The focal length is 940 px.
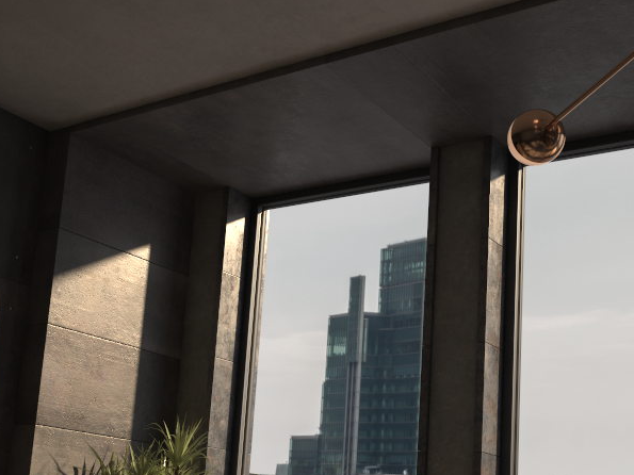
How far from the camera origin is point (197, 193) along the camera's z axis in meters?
6.74

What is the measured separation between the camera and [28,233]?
5.68 meters

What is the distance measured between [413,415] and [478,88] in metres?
1.93

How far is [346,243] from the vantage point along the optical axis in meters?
6.25

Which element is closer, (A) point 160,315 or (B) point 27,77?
(B) point 27,77

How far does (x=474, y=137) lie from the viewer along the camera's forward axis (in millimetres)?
5584

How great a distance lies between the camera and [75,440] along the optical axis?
5.52m

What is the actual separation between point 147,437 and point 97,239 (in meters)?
1.34

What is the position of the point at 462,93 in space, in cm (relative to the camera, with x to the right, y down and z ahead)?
(75, -74, 506)

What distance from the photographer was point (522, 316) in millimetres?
5423

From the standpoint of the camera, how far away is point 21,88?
539 cm

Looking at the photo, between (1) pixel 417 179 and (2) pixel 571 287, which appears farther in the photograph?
(1) pixel 417 179

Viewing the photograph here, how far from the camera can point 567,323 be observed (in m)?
5.27

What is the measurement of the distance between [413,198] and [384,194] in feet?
0.74

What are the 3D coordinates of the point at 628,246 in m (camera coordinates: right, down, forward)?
(1.67, 0.06, 5.21)

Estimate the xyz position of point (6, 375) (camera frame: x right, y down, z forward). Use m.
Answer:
(-1.83, 0.81, 5.40)

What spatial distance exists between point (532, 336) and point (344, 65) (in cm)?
185

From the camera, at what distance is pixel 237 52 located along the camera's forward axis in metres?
4.87

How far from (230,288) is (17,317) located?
1.51 m

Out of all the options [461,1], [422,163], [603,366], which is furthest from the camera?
[422,163]

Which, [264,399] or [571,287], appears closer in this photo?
[571,287]

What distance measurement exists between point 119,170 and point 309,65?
1.83 m

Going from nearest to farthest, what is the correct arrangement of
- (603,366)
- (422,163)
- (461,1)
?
(461,1) < (603,366) < (422,163)
